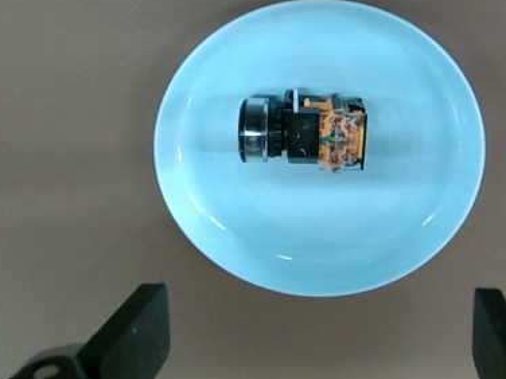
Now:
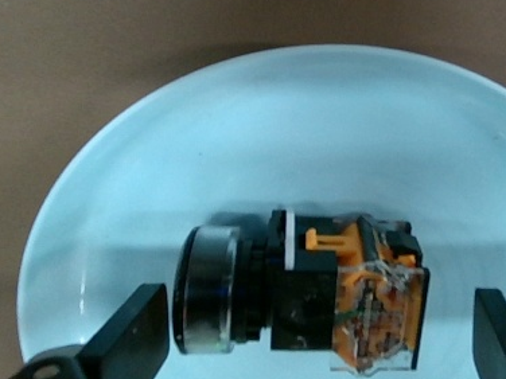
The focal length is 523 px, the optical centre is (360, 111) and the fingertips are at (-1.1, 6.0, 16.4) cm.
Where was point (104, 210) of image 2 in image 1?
[196, 93]
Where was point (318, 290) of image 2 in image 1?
[310, 123]
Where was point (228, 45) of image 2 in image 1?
[261, 0]
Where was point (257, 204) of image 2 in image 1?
[277, 89]
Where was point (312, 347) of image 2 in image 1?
[309, 155]
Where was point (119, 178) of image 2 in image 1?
[204, 75]
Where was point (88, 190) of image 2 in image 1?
[187, 83]
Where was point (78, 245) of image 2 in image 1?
[183, 113]
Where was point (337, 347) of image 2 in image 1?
[321, 156]
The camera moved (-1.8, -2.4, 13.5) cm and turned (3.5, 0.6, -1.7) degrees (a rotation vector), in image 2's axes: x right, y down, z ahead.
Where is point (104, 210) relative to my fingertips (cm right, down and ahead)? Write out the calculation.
Match in image 1: (196, 93)
Lens distortion: small
Corrected for the turn = (196, 93) rotated by (-3.5, -0.6, 1.7) degrees = (190, 120)
Parallax in y = 120 - 210 = -90 px
Pixels from centre = 120 - 111 = 9 px
Depth = (focal length * move down - pixels from centre * move ahead) / parallax = (523 * (-2.4) - 9 * 13.5) / (-90) = (-1255.2 - 121.5) / (-90) = -1376.7 / (-90) = 15.3 cm
Right of the camera = (x - centre x) * depth / focal length = (104 - 360) * 15.3 / 523 = -7.5 cm
Down from the camera = (y - centre y) * depth / focal length = (210 - 111) * 15.3 / 523 = 2.9 cm
From the fingertips = (right, down, depth) - fingertips = (-7.5, 2.9, 15.3) - (-1.1, 6.0, 16.4) = (-6.4, -3.1, -1.1) cm
Is that point where the fingertips would close? no
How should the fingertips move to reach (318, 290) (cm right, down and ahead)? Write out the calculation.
Match in image 1: (310, 123)
Lens distortion: small
Corrected for the turn = (310, 123) rotated by (-3.5, -0.6, 1.7) degrees = (303, 153)
Parallax in y = 153 - 290 = -137 px
Pixels from centre = 153 - 111 = 42 px
Depth = (focal length * move down - pixels from centre * move ahead) / parallax = (523 * (-2.4) - 42 * 13.5) / (-137) = (-1255.2 - 567) / (-137) = -1822.2 / (-137) = 13.3 cm
Right of the camera = (x - centre x) * depth / focal length = (318 - 360) * 13.3 / 523 = -1.1 cm
Down from the camera = (y - centre y) * depth / focal length = (290 - 111) * 13.3 / 523 = 4.6 cm
From the fingertips = (right, down, depth) - fingertips = (-1.1, 4.6, 13.3) - (-1.1, 6.0, 16.4) = (0.0, -1.4, -3.1) cm
Is that point where the fingertips would close? maybe
